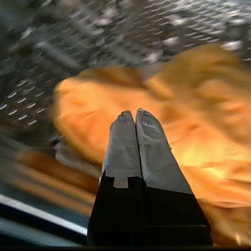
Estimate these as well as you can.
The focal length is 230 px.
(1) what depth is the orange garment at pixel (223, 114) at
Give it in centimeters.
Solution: Roughly 19cm
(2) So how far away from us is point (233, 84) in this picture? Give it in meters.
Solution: Roughly 0.20m
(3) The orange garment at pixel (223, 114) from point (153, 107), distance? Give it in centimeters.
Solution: Roughly 6cm
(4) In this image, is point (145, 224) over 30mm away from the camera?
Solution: Yes
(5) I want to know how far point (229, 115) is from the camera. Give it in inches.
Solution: Roughly 8in
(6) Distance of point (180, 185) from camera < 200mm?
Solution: Yes
